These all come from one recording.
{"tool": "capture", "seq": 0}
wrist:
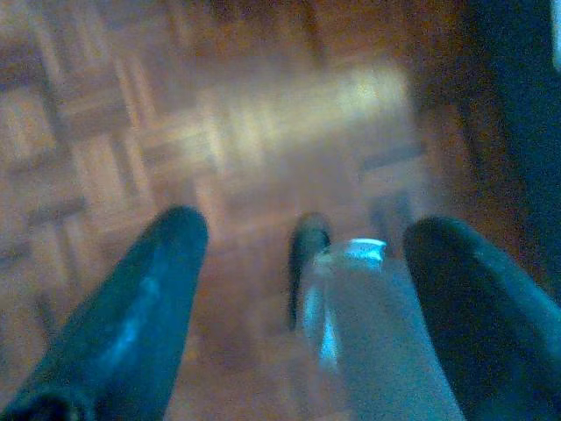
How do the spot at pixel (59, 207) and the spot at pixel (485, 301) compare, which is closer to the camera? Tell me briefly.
the spot at pixel (485, 301)
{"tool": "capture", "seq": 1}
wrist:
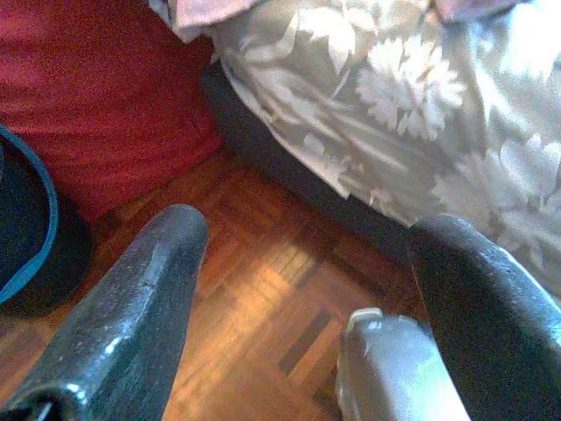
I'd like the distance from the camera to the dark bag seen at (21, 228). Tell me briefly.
It's about 20.7 inches away.
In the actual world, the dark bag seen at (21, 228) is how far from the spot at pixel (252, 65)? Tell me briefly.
I'd say 16.3 inches.
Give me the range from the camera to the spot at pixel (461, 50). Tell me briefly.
I'd estimate 12.5 inches.
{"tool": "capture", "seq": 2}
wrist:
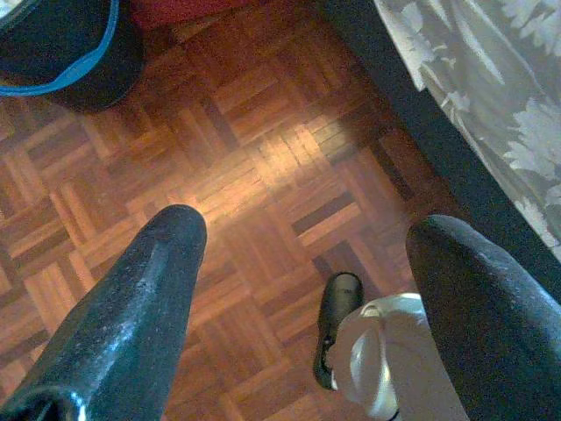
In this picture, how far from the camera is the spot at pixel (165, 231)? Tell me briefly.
The depth is 3.1 inches.
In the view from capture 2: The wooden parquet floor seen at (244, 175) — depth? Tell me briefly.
I'd estimate 27.2 inches.
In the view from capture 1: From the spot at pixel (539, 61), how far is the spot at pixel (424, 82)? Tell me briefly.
Approximately 3.5 inches.
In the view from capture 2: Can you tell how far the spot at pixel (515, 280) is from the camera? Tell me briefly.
Approximately 2.6 inches.
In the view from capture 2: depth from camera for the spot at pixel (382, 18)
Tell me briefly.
Estimated at 18.4 inches.
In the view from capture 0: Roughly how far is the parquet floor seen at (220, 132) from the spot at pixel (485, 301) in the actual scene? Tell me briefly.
I'd say 24.8 inches.
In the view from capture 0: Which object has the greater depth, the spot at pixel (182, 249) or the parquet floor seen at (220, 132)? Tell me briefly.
That would be the parquet floor seen at (220, 132).
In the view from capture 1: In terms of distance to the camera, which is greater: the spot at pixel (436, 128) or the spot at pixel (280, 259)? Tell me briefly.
Looks like the spot at pixel (280, 259).
